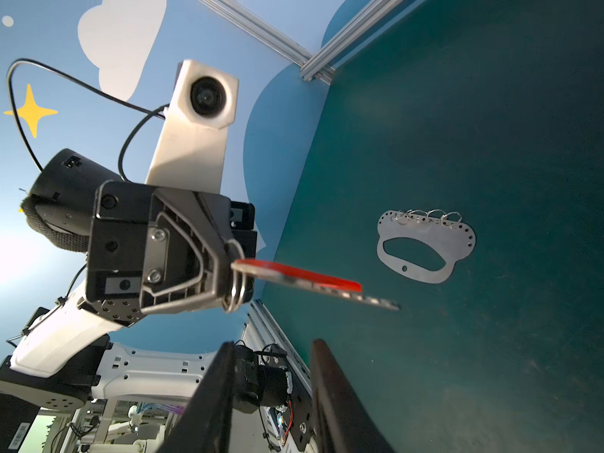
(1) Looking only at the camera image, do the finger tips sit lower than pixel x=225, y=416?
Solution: No.
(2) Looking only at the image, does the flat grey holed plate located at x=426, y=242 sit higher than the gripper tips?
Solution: Yes.
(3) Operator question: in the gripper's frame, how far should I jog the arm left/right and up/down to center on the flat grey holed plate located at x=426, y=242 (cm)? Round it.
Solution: Right 22 cm, down 11 cm.
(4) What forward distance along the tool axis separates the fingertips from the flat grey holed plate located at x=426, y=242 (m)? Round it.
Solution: 0.22 m.
